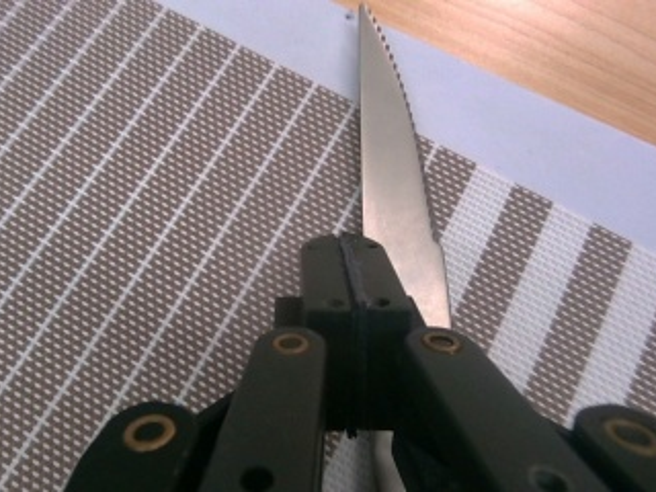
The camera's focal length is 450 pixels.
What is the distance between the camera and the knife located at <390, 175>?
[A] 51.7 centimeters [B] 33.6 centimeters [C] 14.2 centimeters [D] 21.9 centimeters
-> [C] 14.2 centimeters
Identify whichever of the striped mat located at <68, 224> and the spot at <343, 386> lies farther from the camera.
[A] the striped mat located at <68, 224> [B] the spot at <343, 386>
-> [A] the striped mat located at <68, 224>
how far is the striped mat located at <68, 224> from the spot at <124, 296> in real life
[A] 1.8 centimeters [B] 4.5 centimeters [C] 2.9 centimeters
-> [C] 2.9 centimeters
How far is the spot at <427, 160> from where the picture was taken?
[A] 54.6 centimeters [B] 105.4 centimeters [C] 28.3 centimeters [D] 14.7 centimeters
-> [D] 14.7 centimeters
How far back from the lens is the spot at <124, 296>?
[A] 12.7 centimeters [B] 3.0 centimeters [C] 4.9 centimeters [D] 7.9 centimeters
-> [A] 12.7 centimeters
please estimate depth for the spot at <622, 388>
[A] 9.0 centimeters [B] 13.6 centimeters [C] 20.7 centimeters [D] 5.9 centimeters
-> [B] 13.6 centimeters
